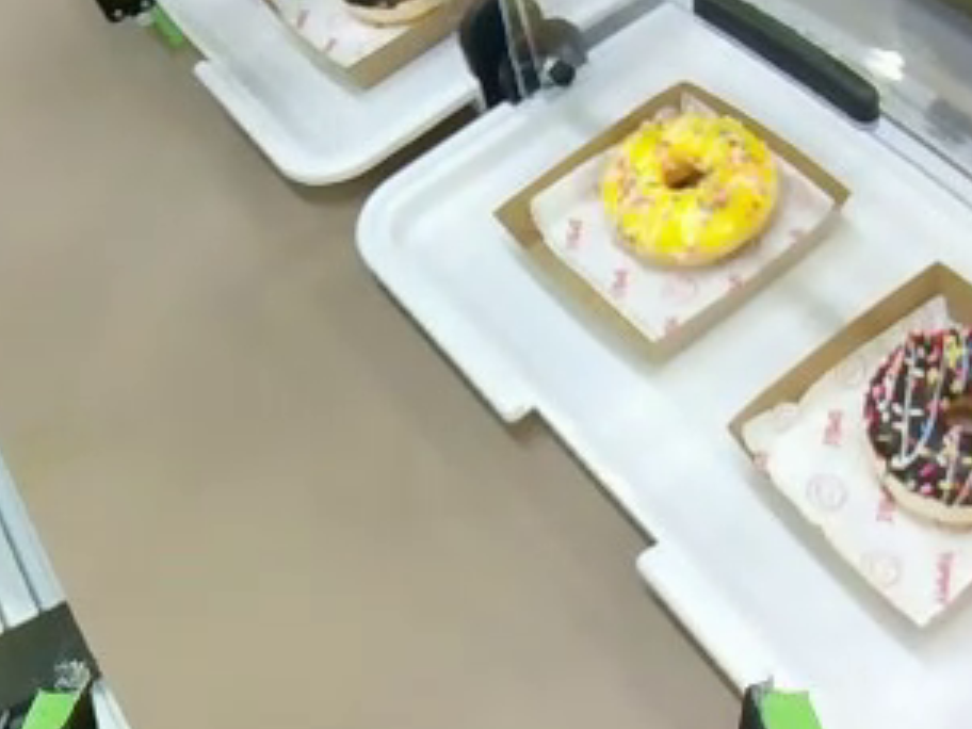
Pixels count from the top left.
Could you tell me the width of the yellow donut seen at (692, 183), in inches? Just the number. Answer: 3.7
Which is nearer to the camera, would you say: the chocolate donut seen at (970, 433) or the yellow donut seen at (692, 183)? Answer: chocolate donut
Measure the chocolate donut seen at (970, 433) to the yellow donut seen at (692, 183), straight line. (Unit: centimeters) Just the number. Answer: 20.5
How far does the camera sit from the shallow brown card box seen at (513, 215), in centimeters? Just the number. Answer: 61.6
